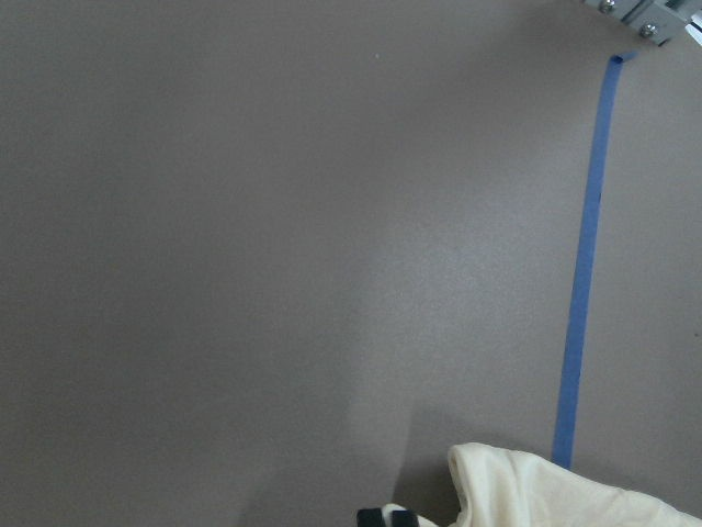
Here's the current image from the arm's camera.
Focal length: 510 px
Looking at this photo, what's the depth of point 34,298? Give it in centimetres. Tell me briefly. Answer: The depth is 18.0 cm.
Work out which of point 637,92 and point 274,90 is closer to the camera. Tell me briefly. Answer: I'd say point 274,90.
From where this photo was taken, how far away is point 513,210? Give it in centimetres. Tell me briefly. Answer: It's about 25.8 cm away.
Where along the depth axis is point 313,184, counting from the camera? Give it in centimetres. Tell me briefly. Answer: About 22.8 cm.
What's the depth of point 328,337 in this frame? Give it in centimetres. Tell me briefly. Answer: Depth: 20.8 cm.
Range to point 265,380? Give it in centimetres. Tell me briefly. Answer: Point 265,380 sits about 19.5 cm away.
